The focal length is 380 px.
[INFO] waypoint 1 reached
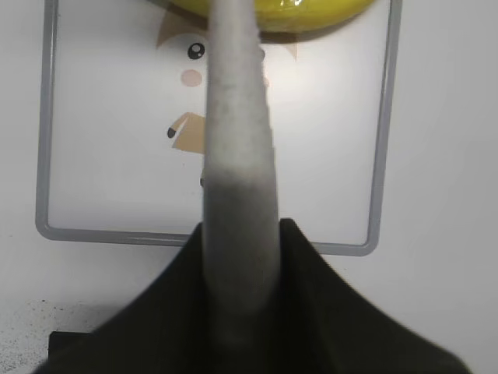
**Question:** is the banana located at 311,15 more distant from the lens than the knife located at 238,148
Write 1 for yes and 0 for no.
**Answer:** 1

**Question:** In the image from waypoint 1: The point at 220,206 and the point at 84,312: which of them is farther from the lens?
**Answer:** point at 84,312

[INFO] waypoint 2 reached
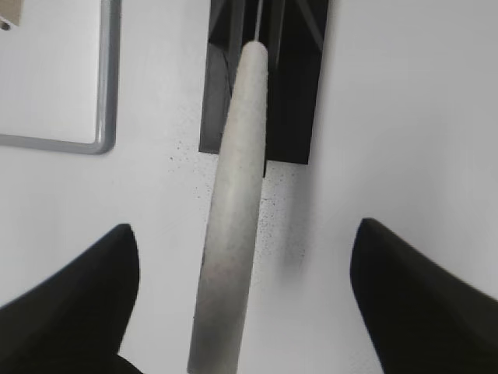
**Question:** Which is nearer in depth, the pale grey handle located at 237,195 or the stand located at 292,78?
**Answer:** pale grey handle

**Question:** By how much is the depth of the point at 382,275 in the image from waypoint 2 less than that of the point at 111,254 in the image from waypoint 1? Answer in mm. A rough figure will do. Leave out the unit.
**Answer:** 154

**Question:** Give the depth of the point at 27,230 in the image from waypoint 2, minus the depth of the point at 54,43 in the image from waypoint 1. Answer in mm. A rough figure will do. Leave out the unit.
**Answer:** 41

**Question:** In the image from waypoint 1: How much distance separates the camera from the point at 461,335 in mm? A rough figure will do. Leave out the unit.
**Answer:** 262

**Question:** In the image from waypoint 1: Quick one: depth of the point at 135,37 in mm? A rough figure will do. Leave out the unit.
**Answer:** 242

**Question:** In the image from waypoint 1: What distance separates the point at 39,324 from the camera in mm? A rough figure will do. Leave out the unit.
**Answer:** 257

